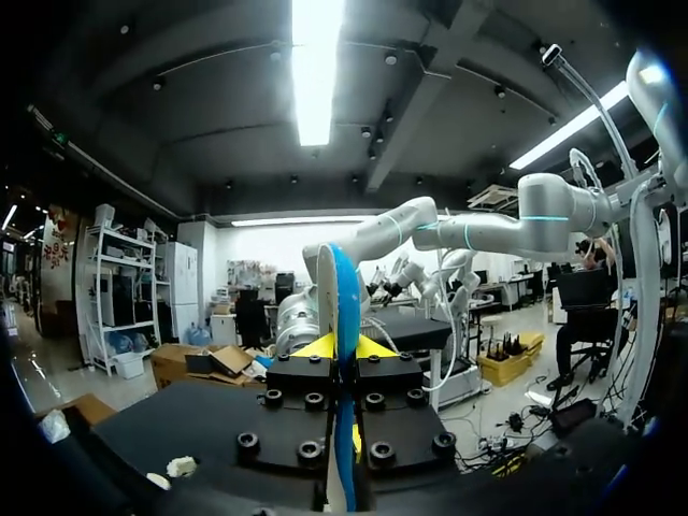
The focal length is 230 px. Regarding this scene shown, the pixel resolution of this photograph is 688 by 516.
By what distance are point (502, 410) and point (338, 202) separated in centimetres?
443.1

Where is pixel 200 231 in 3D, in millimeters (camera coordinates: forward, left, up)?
(4162, 3134, 444)

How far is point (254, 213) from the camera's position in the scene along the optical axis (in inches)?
175.73

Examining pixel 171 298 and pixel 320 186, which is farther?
pixel 320 186

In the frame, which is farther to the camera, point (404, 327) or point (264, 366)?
point (404, 327)

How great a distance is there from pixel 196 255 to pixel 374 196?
3995 mm

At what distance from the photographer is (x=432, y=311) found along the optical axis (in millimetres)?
1967

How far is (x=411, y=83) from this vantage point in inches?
77.02

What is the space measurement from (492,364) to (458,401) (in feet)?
1.642

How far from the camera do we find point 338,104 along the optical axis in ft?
8.578

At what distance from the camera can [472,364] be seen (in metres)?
1.486

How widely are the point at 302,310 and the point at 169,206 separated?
470.7 cm

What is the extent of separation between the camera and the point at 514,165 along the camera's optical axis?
2556 millimetres

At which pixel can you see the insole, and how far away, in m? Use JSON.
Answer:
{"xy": [344, 296], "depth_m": 0.098}

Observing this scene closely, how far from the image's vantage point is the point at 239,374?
45.18 inches

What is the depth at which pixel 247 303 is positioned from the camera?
3.334 m

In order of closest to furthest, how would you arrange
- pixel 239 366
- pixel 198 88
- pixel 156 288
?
pixel 239 366, pixel 198 88, pixel 156 288

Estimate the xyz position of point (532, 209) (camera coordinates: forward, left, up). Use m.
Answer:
(0.334, -0.371, 0.086)
